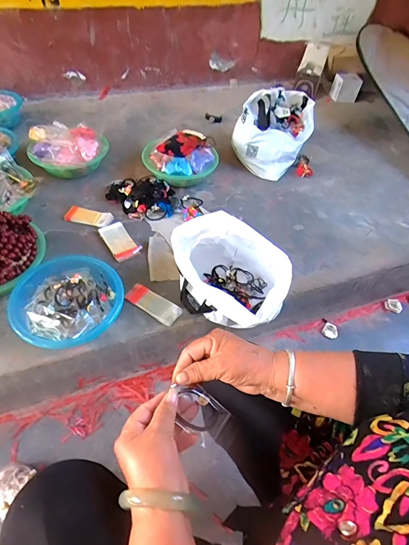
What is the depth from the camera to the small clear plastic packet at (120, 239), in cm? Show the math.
Edge pixels: (109, 225), (130, 257)
Physical size across the line of sight ≈ 10.5 cm
Size in pixels = √((130 − 109)² + (257 − 225)²) = 38 px
Focal length ≈ 340 px
Depth = focal length × physical size ÷ size in pixels = 340 × 10.5 ÷ 38 = 93.9 cm
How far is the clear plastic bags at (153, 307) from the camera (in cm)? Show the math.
Edge pixels: (131, 288), (177, 319)
Physical size across the line of sight ≈ 13.0 cm
Size in pixels = √((177 − 131)² + (319 − 288)²) = 55 px
Depth = focal length × physical size ÷ size in pixels = 340 × 13.0 ÷ 55 = 80.4 cm
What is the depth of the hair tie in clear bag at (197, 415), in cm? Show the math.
Edge pixels: (171, 385), (223, 429)
Physical size across the line of sight ≈ 8.1 cm
Size in pixels = √((223 − 171)² + (429 − 385)²) = 68 px
Depth = focal length × physical size ÷ size in pixels = 340 × 8.1 ÷ 68 = 40.5 cm
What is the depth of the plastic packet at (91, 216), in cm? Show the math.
Edge pixels: (66, 212), (112, 222)
Physical size across the line of sight ≈ 13.4 cm
Size in pixels = √((112 − 66)² + (222 − 212)²) = 47 px
Depth = focal length × physical size ÷ size in pixels = 340 × 13.4 ÷ 47 = 96.9 cm
